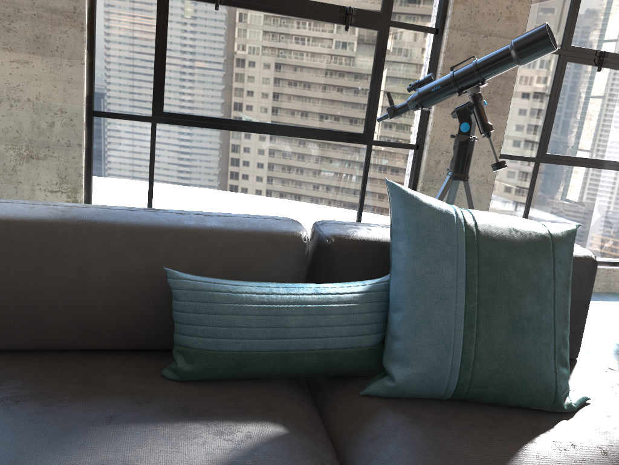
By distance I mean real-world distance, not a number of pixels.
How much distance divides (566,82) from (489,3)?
28.4 inches

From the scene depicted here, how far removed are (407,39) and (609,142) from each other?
151 centimetres

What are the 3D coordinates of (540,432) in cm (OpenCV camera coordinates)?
(48, 42, 112)

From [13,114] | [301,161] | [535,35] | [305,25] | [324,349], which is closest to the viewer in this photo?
[324,349]

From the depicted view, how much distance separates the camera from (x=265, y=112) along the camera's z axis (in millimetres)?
2793

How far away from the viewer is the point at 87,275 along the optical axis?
1201 millimetres

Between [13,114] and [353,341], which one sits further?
[13,114]

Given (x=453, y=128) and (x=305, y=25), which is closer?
(x=305, y=25)

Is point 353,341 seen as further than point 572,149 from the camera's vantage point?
No

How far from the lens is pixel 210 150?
2.78m

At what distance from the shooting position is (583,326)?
1.54 meters

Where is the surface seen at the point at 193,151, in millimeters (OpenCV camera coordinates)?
(-595, -418, 2758)

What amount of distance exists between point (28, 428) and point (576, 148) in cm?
330

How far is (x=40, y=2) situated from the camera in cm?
236

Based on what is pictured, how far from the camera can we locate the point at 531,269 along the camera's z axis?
1243 mm

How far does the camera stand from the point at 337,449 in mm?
1108

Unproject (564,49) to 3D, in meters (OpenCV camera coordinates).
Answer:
(1.47, -1.06, 3.09)

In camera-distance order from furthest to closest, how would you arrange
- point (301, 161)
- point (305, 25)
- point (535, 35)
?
point (301, 161) > point (305, 25) > point (535, 35)

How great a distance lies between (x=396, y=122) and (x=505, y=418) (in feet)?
6.84

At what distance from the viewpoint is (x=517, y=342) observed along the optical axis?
3.87 feet

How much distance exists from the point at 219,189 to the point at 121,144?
0.53 m

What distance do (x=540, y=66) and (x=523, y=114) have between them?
280 mm

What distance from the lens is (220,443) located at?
38.3 inches
